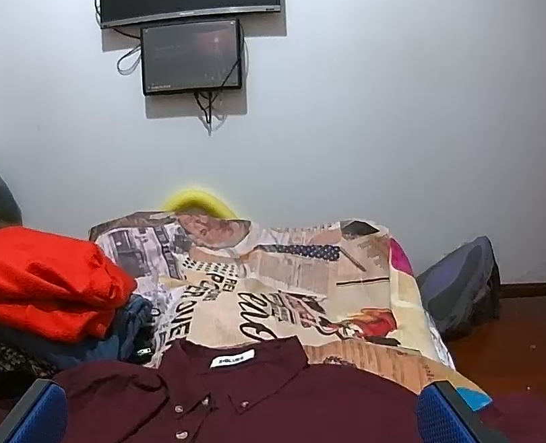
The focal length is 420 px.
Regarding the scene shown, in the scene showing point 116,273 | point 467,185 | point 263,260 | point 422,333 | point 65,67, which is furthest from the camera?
point 467,185

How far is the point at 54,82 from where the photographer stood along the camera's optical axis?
5.074 ft

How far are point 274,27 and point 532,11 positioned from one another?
48.64 inches

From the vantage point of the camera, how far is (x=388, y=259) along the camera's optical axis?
980 mm

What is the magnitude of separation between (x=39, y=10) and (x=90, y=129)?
2.068 feet

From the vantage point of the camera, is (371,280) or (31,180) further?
(31,180)

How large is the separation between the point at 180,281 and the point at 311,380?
429mm

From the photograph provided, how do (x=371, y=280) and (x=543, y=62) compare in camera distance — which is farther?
(x=543, y=62)

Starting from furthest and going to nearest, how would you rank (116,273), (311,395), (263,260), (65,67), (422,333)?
(65,67), (263,260), (422,333), (116,273), (311,395)

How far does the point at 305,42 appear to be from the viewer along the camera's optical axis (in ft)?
5.084

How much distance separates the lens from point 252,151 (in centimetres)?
166.8

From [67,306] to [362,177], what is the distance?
1.404 meters

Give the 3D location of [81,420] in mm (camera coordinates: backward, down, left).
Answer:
(-394, 222, 216)

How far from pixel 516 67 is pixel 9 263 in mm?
1990

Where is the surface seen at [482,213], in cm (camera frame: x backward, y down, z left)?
(-175.9, -6.1, -97.6)

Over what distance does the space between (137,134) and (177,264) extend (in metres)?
0.953

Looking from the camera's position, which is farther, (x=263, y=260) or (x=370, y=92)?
(x=370, y=92)

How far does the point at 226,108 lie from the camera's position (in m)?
1.618

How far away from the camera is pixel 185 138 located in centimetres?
164.6

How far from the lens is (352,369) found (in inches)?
18.48

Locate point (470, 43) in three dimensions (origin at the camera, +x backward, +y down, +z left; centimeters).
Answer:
(-154.7, -79.2, -86.1)

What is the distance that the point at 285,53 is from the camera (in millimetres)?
1560

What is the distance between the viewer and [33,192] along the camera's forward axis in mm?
1667
